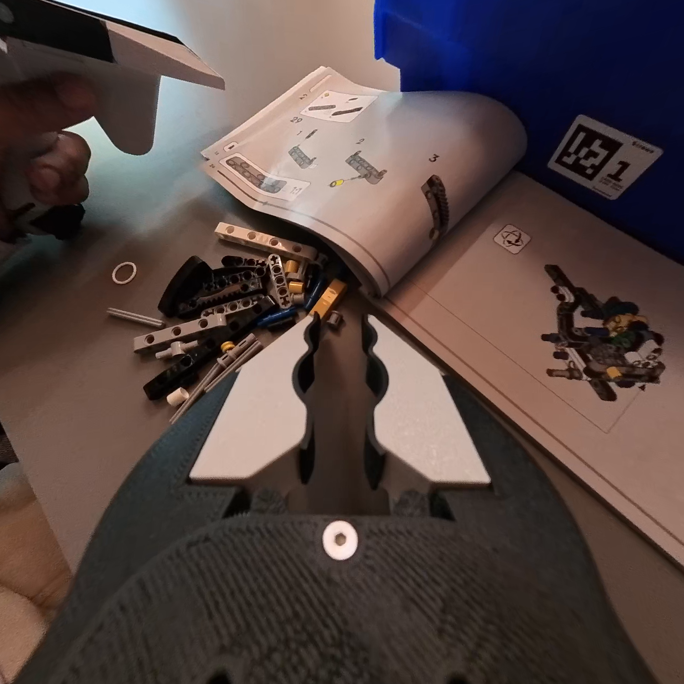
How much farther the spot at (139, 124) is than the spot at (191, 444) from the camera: 10.4 cm.
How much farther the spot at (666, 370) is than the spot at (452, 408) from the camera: 5.6 cm.
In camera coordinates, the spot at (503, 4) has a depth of 12.8 cm.
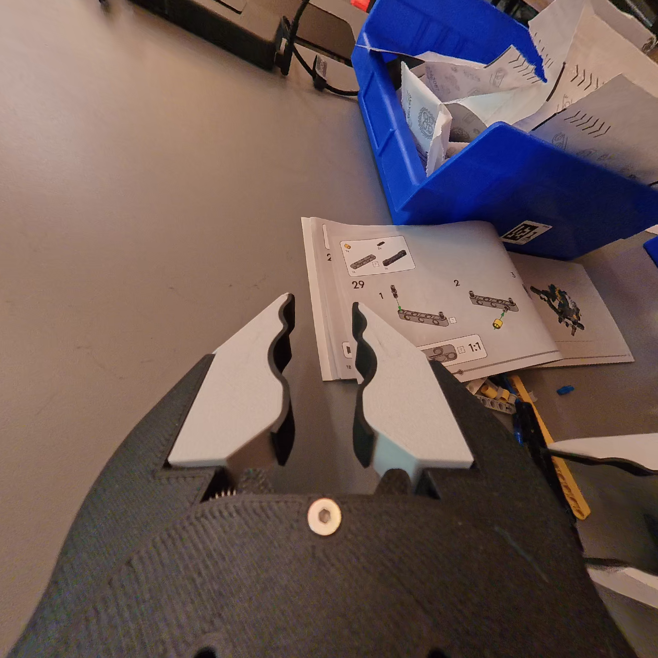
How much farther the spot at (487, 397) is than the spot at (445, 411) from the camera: 12.7 cm.
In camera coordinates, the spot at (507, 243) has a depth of 28.3 cm.
